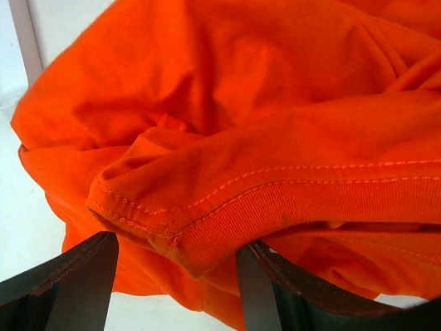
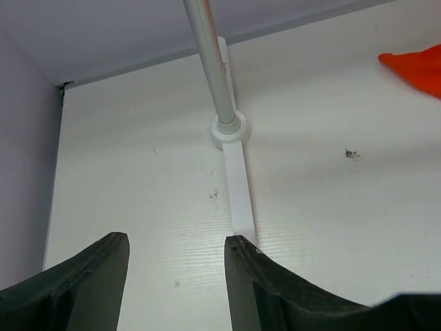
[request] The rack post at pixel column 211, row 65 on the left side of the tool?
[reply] no
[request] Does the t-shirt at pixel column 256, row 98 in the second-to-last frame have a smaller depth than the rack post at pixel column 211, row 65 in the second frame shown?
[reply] yes
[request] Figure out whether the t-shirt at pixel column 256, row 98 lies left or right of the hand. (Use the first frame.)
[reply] right
